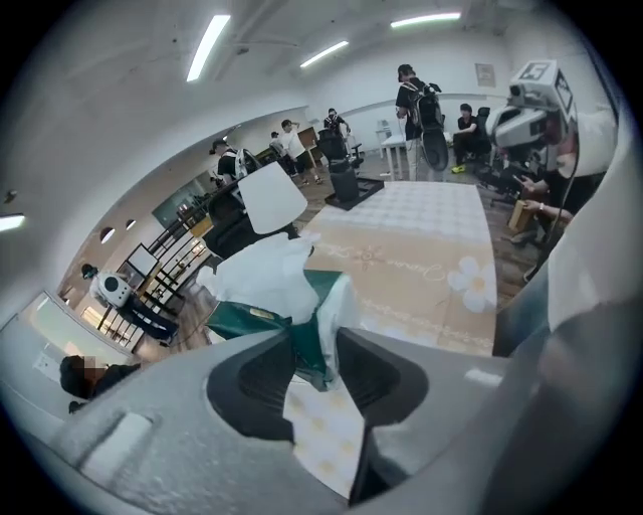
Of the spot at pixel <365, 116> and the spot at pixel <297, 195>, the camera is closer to the spot at pixel <297, 195>.
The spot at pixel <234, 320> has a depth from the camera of 10.4 centimetres.
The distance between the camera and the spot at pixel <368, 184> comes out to 85.3 centimetres.
